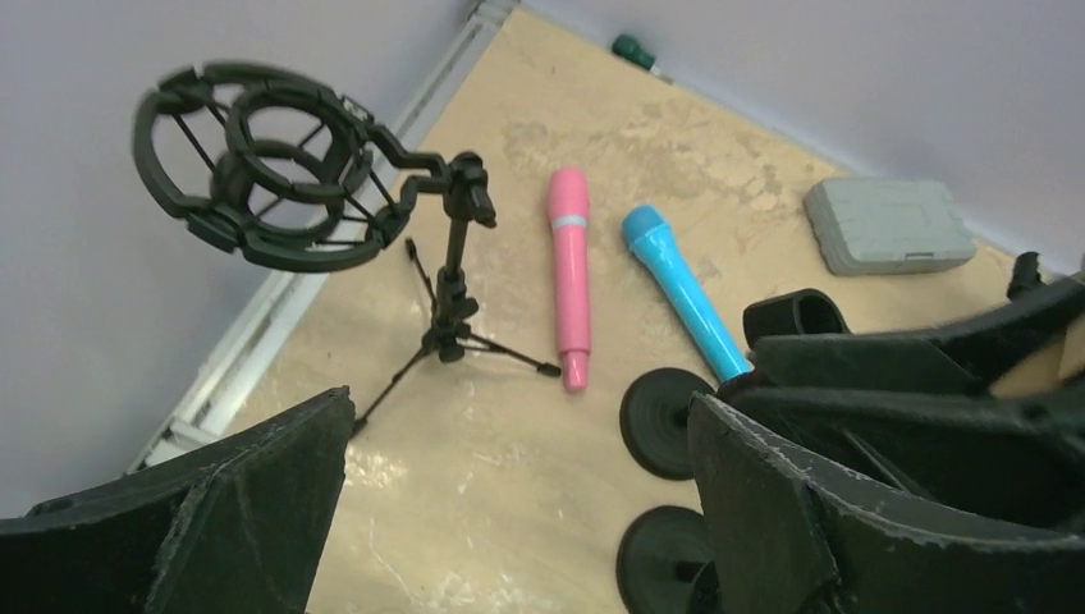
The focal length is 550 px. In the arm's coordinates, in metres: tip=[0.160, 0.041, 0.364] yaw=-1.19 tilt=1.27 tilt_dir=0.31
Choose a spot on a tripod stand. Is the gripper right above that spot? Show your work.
Tripod stand: at (452, 274)
Spot straight below the gripper: (448, 509)
Error right in the picture ≈ -0.016 m
Error up in the picture ≈ 0.135 m
Picture right, in the arm's axes = (cos(yaw), sin(yaw)) = (cos(-1.19), sin(-1.19)) = (0.372, -0.928)
Picture up, in the arm's axes = (-sin(yaw), cos(yaw)) = (0.928, 0.372)
Move = error right * picture right + error up * picture up = -0.016 * (0.372, -0.928) + 0.135 * (0.928, 0.372) = (0.119, 0.065) m
Goal = tip + move = (0.160, 0.041) + (0.119, 0.065) = (0.279, 0.106) m
Distance to move = sqrt(0.119^2 + 0.065^2) = 0.136 m
Lined up (within 0.02 m)? 0.136 >= 0.02, so no
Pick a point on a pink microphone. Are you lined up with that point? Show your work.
Pink microphone: at (570, 274)
Spot straight below the gripper: (448, 509)
Error right in the picture ≈ 0.100 m
Error up in the picture ≈ 0.218 m
Picture right, in the arm's axes = (cos(yaw), sin(yaw)) = (cos(-1.19), sin(-1.19)) = (0.372, -0.928)
Picture up, in the arm's axes = (-sin(yaw), cos(yaw)) = (0.928, 0.372)
Move = error right * picture right + error up * picture up = 0.100 * (0.372, -0.928) + 0.218 * (0.928, 0.372) = (0.240, -0.012) m
Goal = tip + move = (0.160, 0.041) + (0.240, -0.012) = (0.400, 0.029) m
Distance to move = sqrt(0.240^2 + (-0.012)^2) = 0.240 m
Lined up (within 0.02 m)? 0.240 >= 0.02, so no
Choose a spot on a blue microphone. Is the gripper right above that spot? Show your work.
Blue microphone: at (678, 292)
Spot straight below the gripper: (448, 509)
Error right in the picture ≈ 0.217 m
Error up in the picture ≈ 0.214 m
Picture right, in the arm's axes = (cos(yaw), sin(yaw)) = (cos(-1.19), sin(-1.19)) = (0.372, -0.928)
Picture up, in the arm's axes = (-sin(yaw), cos(yaw)) = (0.928, 0.372)
Move = error right * picture right + error up * picture up = 0.217 * (0.372, -0.928) + 0.214 * (0.928, 0.372) = (0.279, -0.122) m
Goal = tip + move = (0.160, 0.041) + (0.279, -0.122) = (0.439, -0.081) m
Distance to move = sqrt(0.279^2 + (-0.122)^2) = 0.305 m
Lined up (within 0.02 m)? 0.305 >= 0.02, so no
